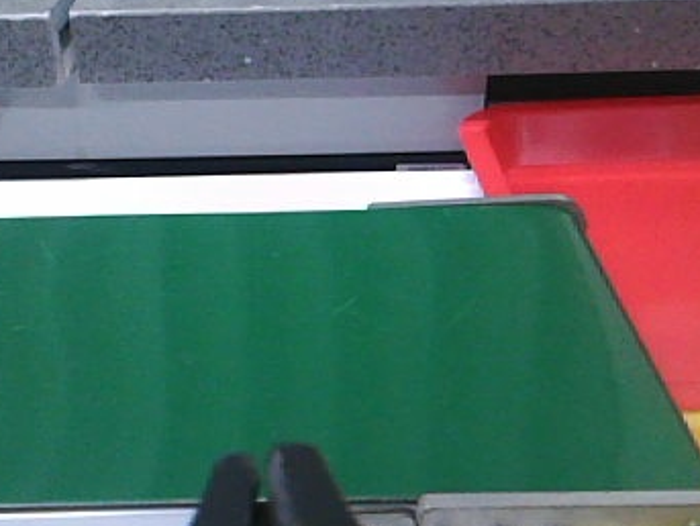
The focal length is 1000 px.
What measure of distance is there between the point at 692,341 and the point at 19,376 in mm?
275

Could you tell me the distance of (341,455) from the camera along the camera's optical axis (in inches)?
10.38

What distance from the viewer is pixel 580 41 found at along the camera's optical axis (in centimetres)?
52.1

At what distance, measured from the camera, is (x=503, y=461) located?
0.262 meters

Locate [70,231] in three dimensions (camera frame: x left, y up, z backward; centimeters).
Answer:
(10.2, 1.2, -36.1)

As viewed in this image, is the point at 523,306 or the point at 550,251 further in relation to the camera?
the point at 550,251

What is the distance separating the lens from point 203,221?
369 millimetres

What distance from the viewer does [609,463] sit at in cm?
26.3

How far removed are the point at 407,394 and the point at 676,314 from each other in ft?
0.661

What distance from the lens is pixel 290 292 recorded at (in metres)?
0.329

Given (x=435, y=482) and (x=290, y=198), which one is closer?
(x=435, y=482)

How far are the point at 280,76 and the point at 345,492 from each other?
31.5 centimetres

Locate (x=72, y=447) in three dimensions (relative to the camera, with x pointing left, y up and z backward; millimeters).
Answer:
(74, -49, -264)

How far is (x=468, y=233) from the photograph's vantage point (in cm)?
36.2

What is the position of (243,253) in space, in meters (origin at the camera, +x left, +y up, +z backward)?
(0.037, 0.003, -0.348)

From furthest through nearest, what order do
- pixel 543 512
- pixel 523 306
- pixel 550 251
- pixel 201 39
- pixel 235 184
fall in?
pixel 235 184, pixel 201 39, pixel 550 251, pixel 523 306, pixel 543 512

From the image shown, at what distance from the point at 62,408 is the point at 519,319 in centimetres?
14.1

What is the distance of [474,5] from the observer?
51.0 cm

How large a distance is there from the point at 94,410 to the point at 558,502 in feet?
0.411

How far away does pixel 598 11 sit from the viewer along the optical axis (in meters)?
0.513

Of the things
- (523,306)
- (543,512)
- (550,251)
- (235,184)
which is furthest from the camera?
(235,184)

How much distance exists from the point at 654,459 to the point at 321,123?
0.329 metres

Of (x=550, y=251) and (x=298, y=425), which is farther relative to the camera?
(x=550, y=251)
